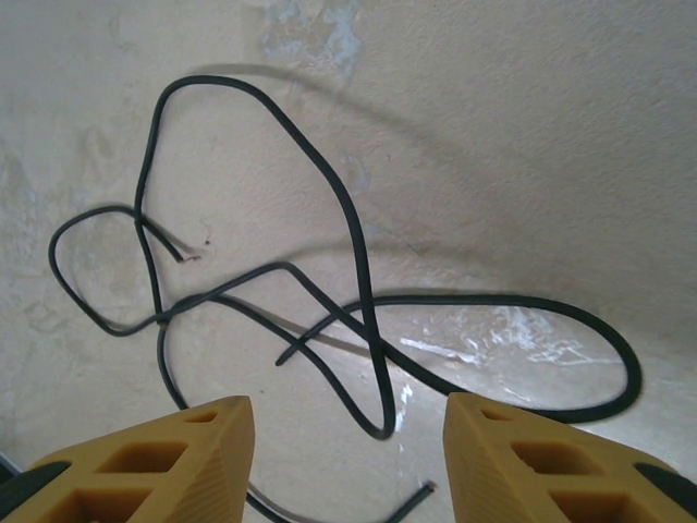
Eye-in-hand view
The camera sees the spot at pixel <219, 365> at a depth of 196 mm.
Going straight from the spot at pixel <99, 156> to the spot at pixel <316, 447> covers 177 mm.
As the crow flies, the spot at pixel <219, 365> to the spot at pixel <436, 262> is 115 mm.
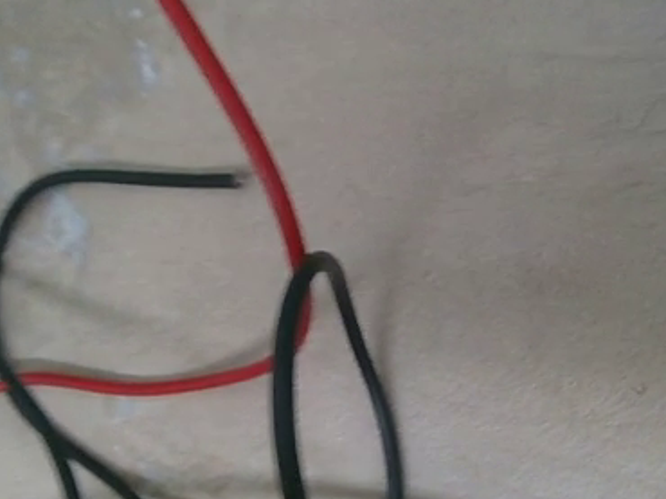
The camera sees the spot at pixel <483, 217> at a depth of 135 mm.
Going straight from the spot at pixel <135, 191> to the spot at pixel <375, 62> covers 64 mm.
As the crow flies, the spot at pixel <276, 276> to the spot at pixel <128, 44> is 64 mm.
